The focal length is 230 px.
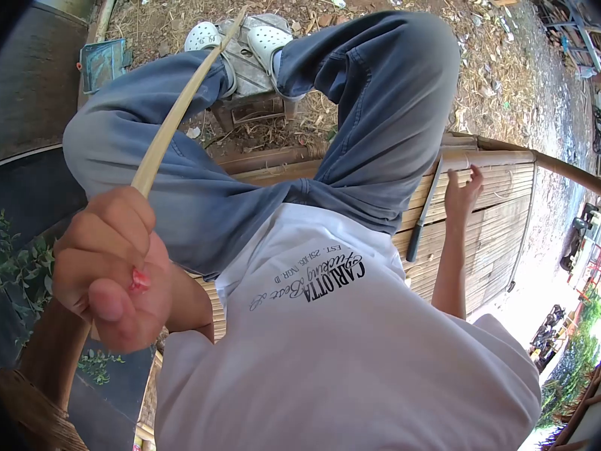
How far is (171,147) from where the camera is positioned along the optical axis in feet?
0.859

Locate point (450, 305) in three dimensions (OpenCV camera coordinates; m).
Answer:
(0.267, 0.145, 0.333)

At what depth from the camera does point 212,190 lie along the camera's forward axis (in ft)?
0.933

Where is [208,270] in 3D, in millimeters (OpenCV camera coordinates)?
(-133, 64, 310)

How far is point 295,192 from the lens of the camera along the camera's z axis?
330 millimetres

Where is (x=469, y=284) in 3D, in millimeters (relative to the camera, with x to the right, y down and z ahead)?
(664, 237, 714)

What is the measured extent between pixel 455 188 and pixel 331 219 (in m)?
0.237

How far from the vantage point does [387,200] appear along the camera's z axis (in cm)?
30.1

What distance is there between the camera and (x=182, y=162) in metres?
0.270

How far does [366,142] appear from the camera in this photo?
262mm

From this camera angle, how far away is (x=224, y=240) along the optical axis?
30.6cm

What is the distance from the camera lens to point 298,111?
99.0cm

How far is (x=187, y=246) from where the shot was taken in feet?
0.907

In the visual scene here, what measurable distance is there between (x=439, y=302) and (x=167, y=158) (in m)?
0.492

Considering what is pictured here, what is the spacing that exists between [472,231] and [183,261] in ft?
2.629
